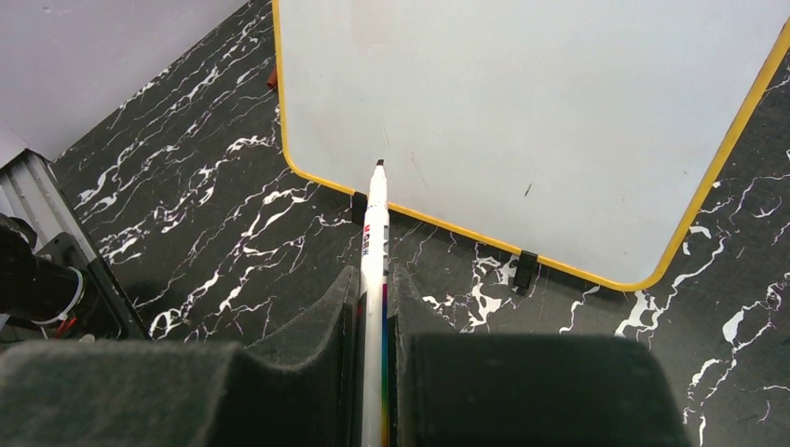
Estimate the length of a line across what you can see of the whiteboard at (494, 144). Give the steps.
True size ≈ 35.7 cm
Edge pixels: (284, 144), (732, 144)
Size in the image = 732 - 284 = 448 px
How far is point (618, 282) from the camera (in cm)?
28.9
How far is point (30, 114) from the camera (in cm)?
57.9
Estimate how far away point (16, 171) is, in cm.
59.4
